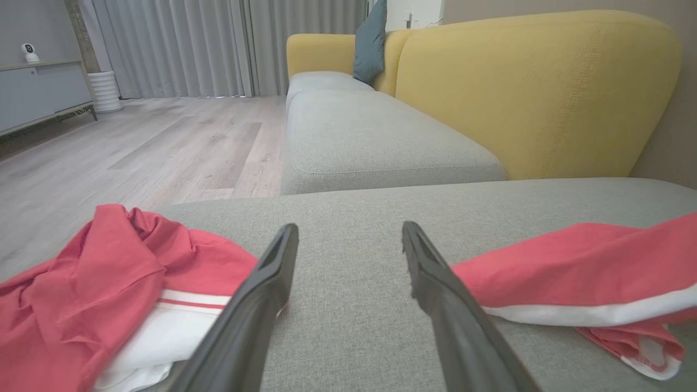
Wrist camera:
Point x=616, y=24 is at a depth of 49.8 cm.
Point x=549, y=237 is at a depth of 26.3 cm.
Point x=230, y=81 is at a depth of 331.7 cm.
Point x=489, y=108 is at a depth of 77.9 cm.
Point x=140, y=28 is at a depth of 288.7 cm.
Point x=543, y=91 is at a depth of 60.3 cm.
